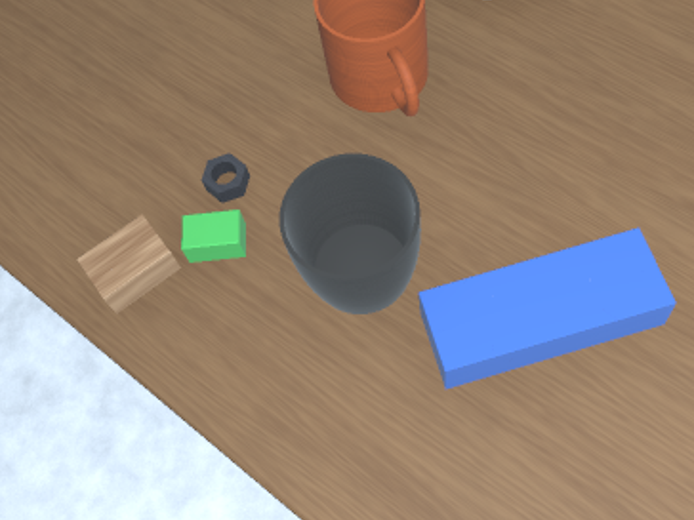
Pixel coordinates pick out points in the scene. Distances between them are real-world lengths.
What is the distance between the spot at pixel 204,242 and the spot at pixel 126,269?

6 cm.

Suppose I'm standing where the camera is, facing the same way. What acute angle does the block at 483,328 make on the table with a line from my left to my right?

15°.

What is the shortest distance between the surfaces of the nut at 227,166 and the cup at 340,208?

7 cm.

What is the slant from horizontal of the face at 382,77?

90°.

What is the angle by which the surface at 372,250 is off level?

0°.

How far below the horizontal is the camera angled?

65°.

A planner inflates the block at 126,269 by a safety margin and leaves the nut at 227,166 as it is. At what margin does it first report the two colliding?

5 cm.

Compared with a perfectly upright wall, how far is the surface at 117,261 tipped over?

90°.

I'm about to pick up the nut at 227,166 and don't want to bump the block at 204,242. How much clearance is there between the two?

2 cm.

